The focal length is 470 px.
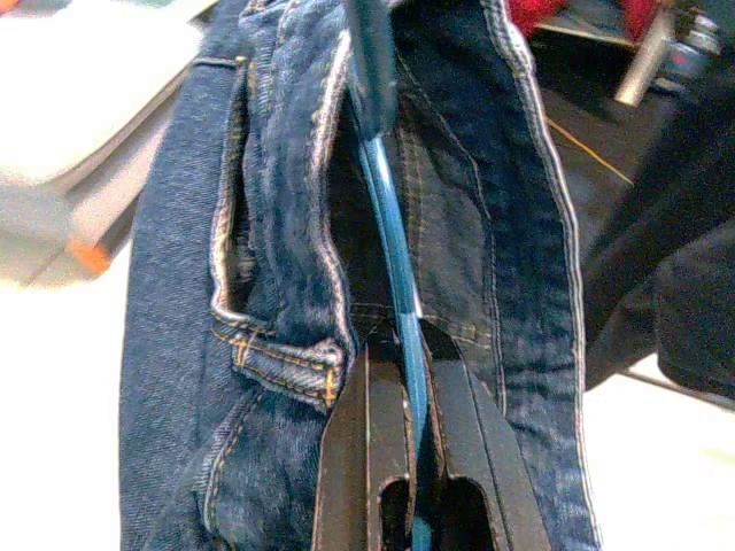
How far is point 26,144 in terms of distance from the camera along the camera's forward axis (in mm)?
690

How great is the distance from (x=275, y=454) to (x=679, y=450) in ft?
3.233

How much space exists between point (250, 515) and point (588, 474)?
9.3 centimetres

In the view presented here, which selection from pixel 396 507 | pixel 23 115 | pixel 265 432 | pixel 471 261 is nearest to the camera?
pixel 396 507

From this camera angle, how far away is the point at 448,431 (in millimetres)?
73

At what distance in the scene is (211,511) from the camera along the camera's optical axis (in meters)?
0.103

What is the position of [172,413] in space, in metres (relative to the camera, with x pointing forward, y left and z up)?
(0.129, 0.055, -0.040)

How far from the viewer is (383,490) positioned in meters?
0.065

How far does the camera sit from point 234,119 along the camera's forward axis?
0.136 meters

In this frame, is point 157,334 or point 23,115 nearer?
point 157,334

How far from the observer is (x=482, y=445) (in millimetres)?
71

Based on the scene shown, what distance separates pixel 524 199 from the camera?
0.135 m

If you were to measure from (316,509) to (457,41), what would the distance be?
111mm

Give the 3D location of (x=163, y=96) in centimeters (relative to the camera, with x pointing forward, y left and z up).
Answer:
(89.7, 39.8, 33.6)

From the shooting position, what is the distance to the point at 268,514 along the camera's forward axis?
0.318 ft

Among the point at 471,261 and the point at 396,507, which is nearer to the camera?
the point at 396,507

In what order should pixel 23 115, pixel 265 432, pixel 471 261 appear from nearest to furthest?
pixel 265 432 → pixel 471 261 → pixel 23 115

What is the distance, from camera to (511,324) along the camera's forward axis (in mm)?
144

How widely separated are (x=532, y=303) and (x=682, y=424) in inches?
37.49

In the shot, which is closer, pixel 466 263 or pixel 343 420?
pixel 343 420

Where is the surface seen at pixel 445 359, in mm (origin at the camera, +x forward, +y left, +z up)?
(85, -14, -16)

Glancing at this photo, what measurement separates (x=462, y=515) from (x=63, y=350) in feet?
3.263

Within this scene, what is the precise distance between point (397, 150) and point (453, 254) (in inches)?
1.44
